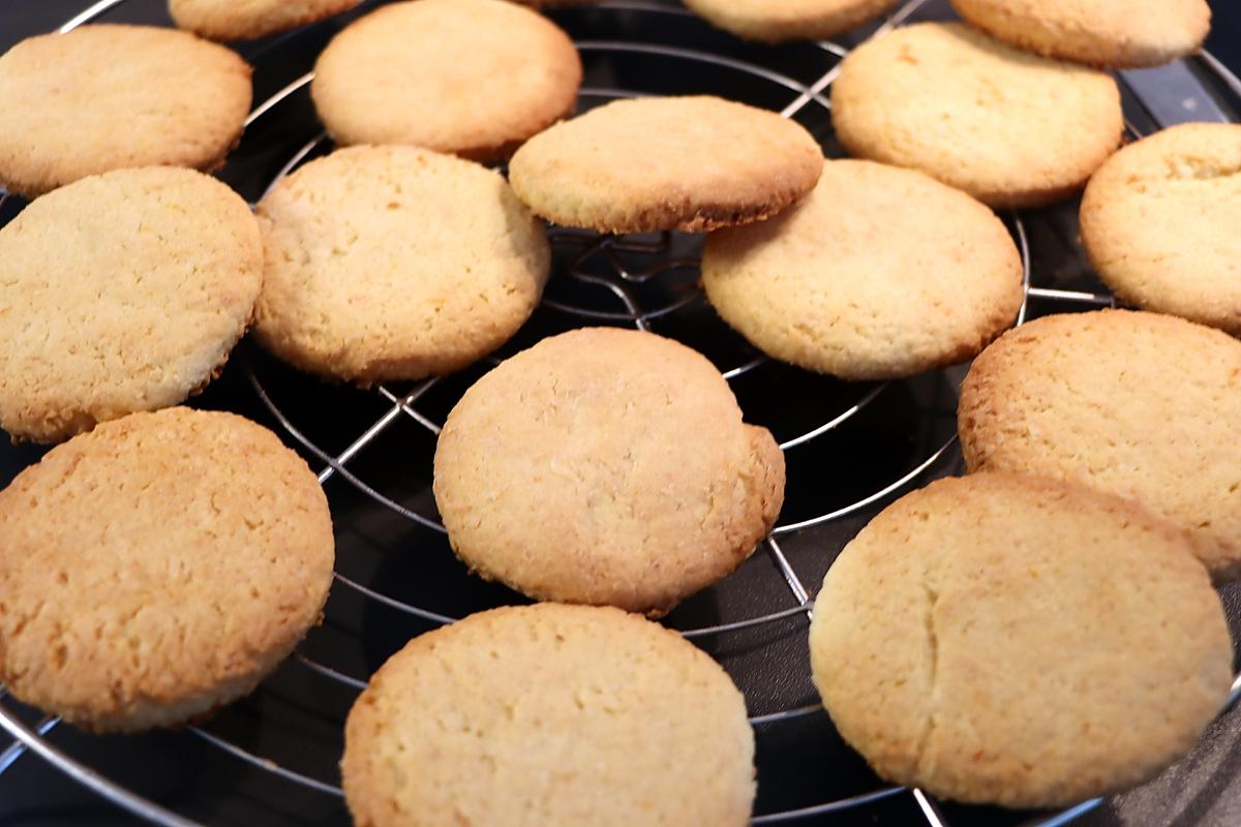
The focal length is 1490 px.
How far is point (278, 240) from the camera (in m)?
0.290
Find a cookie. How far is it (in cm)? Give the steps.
Location: (1019, 641)
Opposite edges: (811, 630), (1231, 656)
Size in pixels = √((1231 − 811)² + (656 − 630)²) = 421 px
Real size ≈ 6.4 cm
Distance from the camera = focal length × real size ÷ size in pixels = 1490 × 6.4 ÷ 421 = 22.7 cm
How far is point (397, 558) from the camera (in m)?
0.274
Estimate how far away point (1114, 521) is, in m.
0.239
